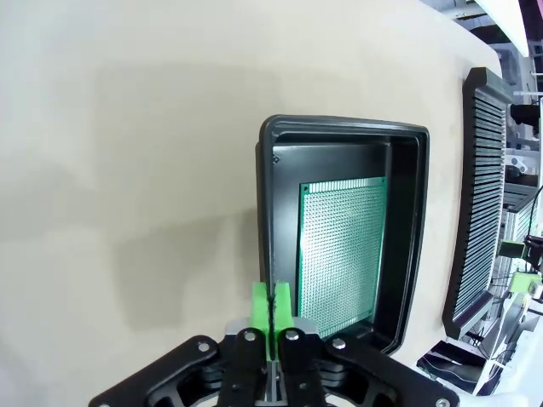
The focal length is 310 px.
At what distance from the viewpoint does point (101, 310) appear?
0.195 meters

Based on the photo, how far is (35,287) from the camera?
0.166 metres

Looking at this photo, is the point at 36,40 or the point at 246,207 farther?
the point at 246,207

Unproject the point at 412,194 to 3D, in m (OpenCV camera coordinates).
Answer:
(0.095, -0.006, 0.193)

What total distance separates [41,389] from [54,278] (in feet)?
0.361

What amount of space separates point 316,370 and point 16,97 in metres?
0.225

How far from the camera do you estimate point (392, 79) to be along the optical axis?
1.029ft

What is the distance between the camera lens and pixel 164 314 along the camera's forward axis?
8.74 inches

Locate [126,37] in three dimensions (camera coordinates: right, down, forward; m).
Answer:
(-0.100, -0.114, 0.174)

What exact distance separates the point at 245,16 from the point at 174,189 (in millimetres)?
148

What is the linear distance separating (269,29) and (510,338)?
2.332m

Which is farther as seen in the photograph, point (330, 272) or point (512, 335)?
point (512, 335)

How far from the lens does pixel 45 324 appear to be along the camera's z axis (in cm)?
17.2

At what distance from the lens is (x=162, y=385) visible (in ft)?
0.252

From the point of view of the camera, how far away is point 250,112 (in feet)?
0.765

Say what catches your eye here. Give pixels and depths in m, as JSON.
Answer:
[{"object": "tray", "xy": [408, 246], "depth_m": 0.199}]

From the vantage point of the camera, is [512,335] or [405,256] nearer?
[405,256]

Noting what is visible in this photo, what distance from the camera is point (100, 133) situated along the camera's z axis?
0.586 feet
